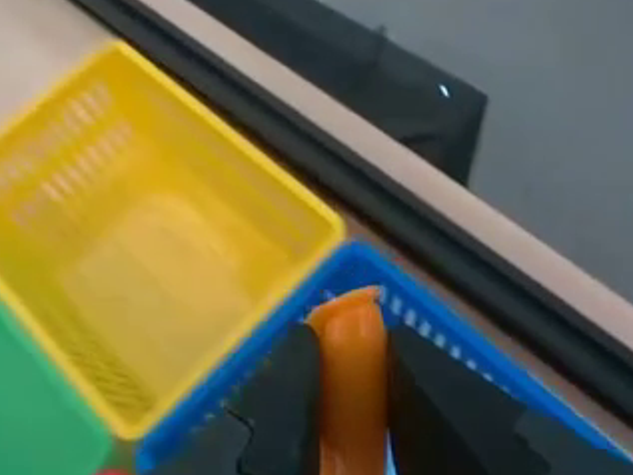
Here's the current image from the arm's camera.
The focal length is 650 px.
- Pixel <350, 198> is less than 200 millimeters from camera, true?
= No
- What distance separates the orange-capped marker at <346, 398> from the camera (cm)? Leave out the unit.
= 9.7
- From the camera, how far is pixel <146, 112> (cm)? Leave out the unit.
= 31.3
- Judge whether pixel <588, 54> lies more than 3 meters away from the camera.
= No
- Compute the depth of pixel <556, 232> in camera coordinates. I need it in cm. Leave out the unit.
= 120.2
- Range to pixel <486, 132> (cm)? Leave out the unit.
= 130.5
